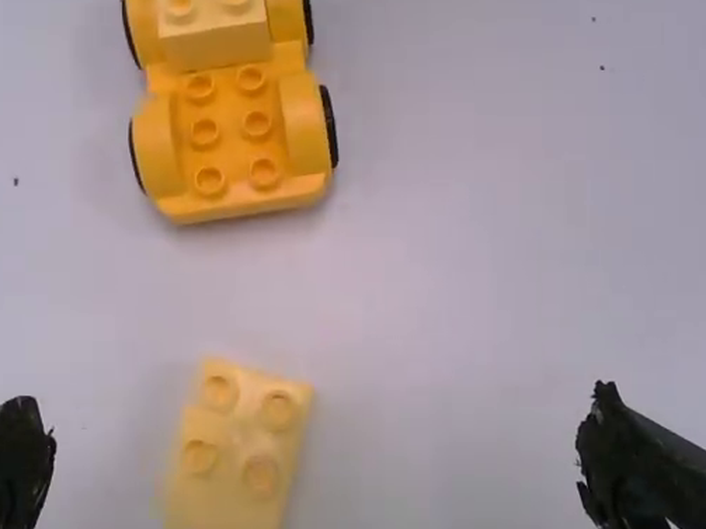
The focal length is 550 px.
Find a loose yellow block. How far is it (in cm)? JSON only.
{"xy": [232, 465], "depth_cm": 13.9}
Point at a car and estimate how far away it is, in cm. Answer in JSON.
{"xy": [303, 119], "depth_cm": 15.5}
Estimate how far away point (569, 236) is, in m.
0.172
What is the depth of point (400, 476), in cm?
15.3
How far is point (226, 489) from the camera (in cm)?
13.7
